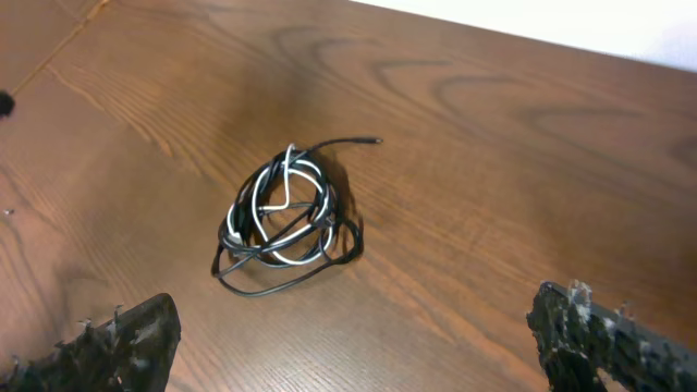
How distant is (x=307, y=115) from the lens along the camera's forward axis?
1.544 feet

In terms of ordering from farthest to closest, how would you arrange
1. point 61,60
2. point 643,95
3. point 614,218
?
1. point 61,60
2. point 643,95
3. point 614,218

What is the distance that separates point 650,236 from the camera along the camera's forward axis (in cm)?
30.1

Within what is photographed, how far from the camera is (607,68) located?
0.38m

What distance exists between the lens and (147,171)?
1.706 feet

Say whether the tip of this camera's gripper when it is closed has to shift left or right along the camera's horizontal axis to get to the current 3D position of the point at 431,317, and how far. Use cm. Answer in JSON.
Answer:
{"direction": "right", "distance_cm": 8.0}

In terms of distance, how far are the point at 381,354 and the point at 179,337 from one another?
0.867 ft

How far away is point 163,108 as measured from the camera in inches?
22.41

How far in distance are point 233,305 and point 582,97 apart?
1.433 feet

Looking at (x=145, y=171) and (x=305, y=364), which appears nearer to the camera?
(x=305, y=364)

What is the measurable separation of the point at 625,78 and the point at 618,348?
41.3 cm

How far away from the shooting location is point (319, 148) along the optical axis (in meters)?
0.44

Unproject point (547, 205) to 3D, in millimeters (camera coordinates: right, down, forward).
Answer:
(193, 11, 336)

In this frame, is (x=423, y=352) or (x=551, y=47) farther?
(x=551, y=47)

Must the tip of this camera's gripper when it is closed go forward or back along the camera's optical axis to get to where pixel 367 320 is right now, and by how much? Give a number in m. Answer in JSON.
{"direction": "forward", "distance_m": 0.247}

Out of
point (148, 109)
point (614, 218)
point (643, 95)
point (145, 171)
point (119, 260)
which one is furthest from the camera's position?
point (148, 109)

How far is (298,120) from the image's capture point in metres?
0.47

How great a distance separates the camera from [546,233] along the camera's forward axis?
32.6cm

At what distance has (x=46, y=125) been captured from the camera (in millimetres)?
651

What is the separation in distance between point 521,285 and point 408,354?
118mm

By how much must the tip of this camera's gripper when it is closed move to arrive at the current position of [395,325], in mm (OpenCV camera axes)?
(48, 88, 238)

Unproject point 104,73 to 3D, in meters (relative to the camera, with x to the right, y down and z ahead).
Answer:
(-0.460, -0.230, 0.667)

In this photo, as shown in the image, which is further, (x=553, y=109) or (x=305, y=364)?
(x=553, y=109)

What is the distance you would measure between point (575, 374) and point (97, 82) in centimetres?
82.0

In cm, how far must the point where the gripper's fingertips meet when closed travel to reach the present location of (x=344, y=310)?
27.0

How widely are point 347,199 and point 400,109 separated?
13.1 centimetres

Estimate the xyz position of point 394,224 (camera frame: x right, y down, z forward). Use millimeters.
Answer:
(52, 32, 373)
